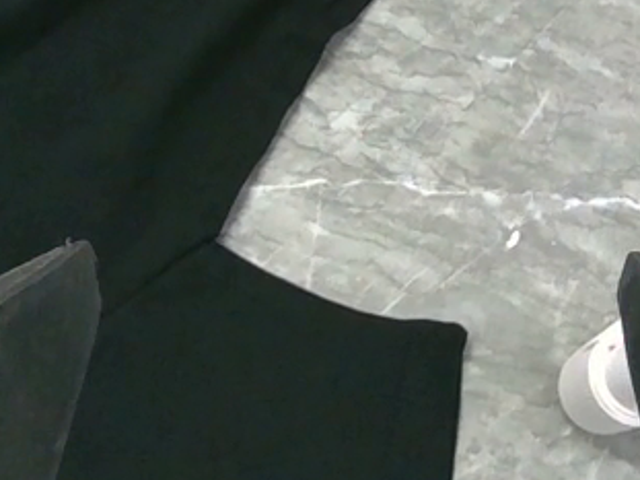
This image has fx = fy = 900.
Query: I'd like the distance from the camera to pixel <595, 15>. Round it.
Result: Approx. 41 centimetres
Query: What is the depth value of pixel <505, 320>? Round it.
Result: Approx. 37 centimetres
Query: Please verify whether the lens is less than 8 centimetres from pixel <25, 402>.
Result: No
